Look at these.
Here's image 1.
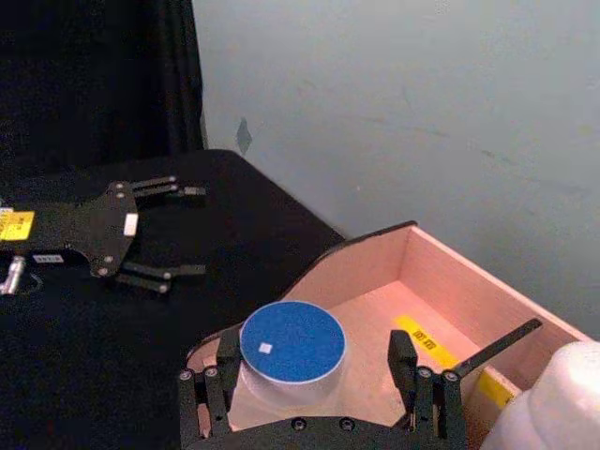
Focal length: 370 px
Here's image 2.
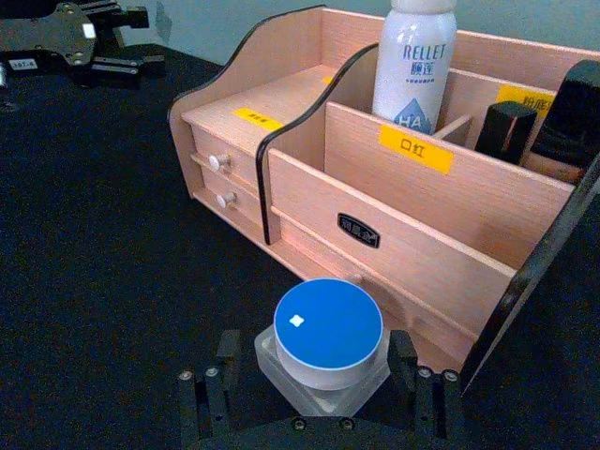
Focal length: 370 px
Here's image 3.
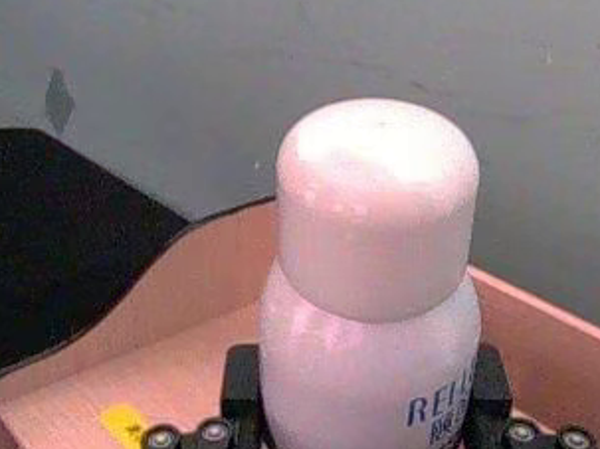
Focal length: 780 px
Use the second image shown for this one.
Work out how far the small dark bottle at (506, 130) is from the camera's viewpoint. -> Approximately 0.203 m.
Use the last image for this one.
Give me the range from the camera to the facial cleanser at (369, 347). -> Approximately 0.127 m.
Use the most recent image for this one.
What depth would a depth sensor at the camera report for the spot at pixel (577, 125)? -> Approximately 0.390 m.
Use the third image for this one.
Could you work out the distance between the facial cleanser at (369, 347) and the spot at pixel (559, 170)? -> Approximately 0.310 m.
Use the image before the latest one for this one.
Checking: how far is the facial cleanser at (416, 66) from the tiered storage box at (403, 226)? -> Approximately 0.098 m.
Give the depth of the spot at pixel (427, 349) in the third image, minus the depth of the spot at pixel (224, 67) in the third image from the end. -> -0.594 m.
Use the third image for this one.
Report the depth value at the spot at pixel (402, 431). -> Approximately 0.135 m.
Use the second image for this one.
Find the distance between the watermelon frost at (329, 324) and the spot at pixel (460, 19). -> Approximately 0.346 m.
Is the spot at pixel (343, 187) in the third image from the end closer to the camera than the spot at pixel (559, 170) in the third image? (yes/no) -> No.
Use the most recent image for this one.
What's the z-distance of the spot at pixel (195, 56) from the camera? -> Approximately 0.628 m.
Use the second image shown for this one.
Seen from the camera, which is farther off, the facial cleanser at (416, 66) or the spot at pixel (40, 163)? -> The spot at pixel (40, 163).
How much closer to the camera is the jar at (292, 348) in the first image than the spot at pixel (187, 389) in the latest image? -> 0.179 m.
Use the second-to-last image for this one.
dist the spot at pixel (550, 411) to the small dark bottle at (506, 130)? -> Approximately 0.155 m.
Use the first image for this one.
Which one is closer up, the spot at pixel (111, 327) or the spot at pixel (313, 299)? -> The spot at pixel (313, 299).
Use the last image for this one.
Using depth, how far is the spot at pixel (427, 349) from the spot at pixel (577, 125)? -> Approximately 0.296 m.
